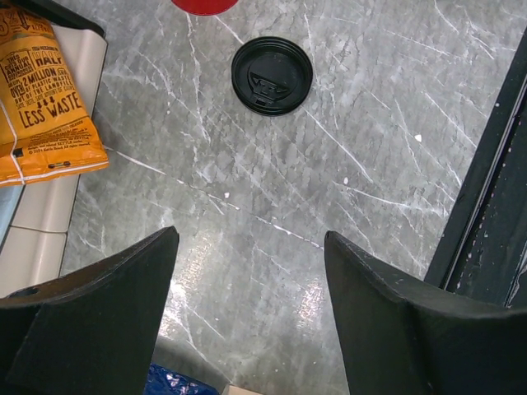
[request] Before the grasp: does the black lid at column 272, row 76 fit within a 200 millimetres grip aperture? Write 1 for yes and 0 for no.
[reply] 1
